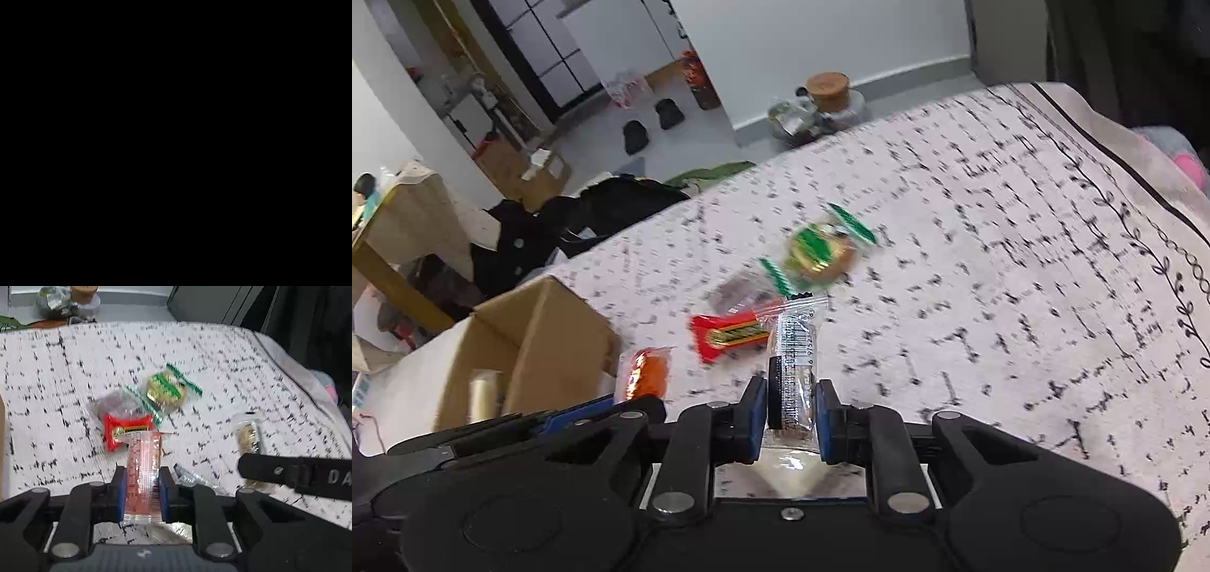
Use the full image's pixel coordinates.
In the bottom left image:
What is the distance between the camera and the orange-pink snack packet seen at (x=143, y=468)?
The camera is 5.8 in from the orange-pink snack packet seen at (x=143, y=468).
Now determine: the point at (x=166, y=338) or the point at (x=36, y=380), which is farther from the camera?
Farther: the point at (x=166, y=338)
Could you tell me how far apart the green-wrapped round cake seen at (x=167, y=390) and the point at (x=60, y=352) really are?
Around 6.0 in, point to point.
At what distance from the camera does the point at (x=199, y=327) appear?
Approximately 18.4 in.
Of the two, the green-wrapped round cake seen at (x=167, y=390) and the point at (x=124, y=326), which is closest to the camera?
The green-wrapped round cake seen at (x=167, y=390).
How far from the point at (x=20, y=521) is the orange-pink snack packet seen at (x=143, y=468)?
Around 3.4 in, point to point.
Tell me the distance from the camera to the point at (x=64, y=330).
I'd say 13.4 in.
Quick one: depth of the point at (x=20, y=521)?
Close to 2.6 in.
